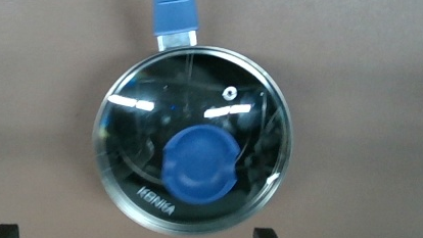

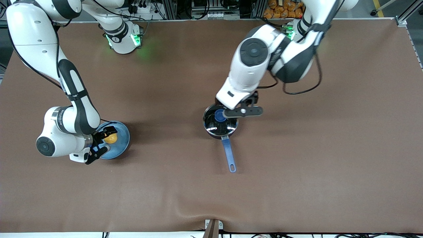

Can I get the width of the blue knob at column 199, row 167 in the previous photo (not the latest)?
About 5.4 cm across.
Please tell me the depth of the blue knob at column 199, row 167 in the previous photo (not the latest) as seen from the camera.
Maybe 29.3 cm.
